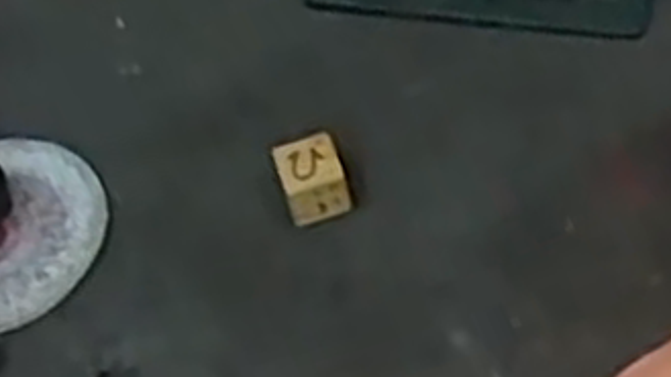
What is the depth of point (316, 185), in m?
0.713
